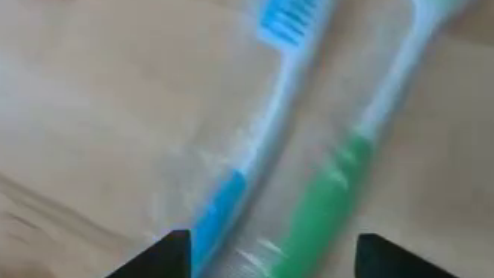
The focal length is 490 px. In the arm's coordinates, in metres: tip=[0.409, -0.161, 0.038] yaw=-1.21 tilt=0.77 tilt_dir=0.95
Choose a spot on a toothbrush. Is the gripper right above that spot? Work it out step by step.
Toothbrush: pixel (300, 2)
Spot straight below the gripper: (318, 272)
Offset right in the picture ≈ 0.000 m
Offset up in the picture ≈ 0.080 m
Picture right, in the arm's axes = (cos(yaw), sin(yaw)) = (cos(-1.21), sin(-1.21)) = (0.353, -0.936)
Picture up, in the arm's axes = (-sin(yaw), cos(yaw)) = (0.936, 0.353)
Move = offset right × picture right + offset up × picture up = 0.000 × (0.353, -0.936) + 0.080 × (0.936, 0.353) = (0.075, 0.028) m
Goal = tip + move = (0.409, -0.161) + (0.075, 0.028) = (0.484, -0.133) m
Distance to move = √(0.075² + 0.028²) = 0.080 m
Lined up (within 0.02 m)? 0.080 ≥ 0.02, so no
